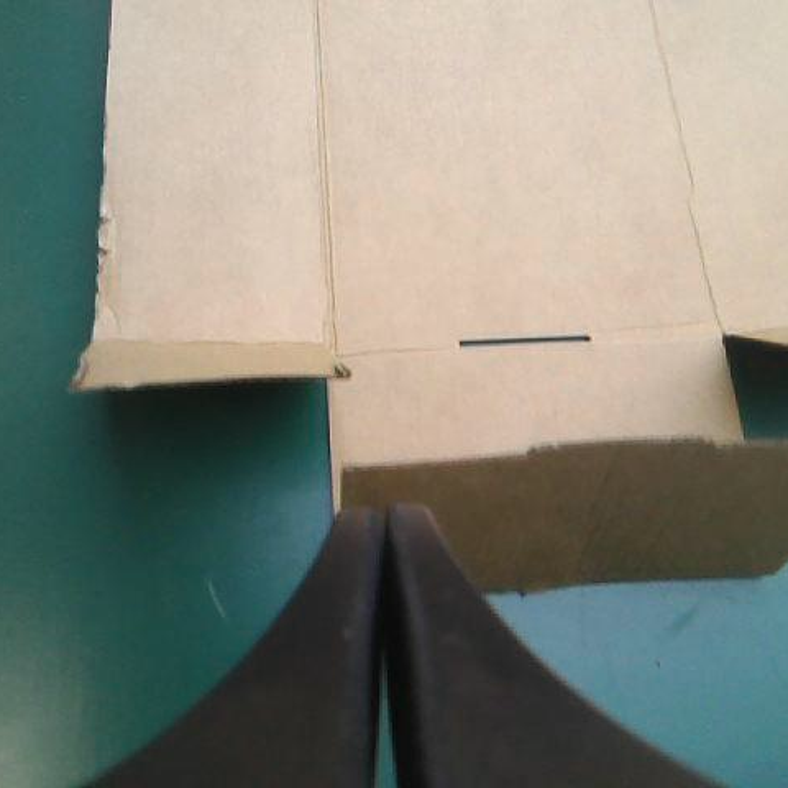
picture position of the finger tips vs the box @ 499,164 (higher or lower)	lower
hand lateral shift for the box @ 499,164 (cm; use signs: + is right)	6.0
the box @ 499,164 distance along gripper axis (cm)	29.8
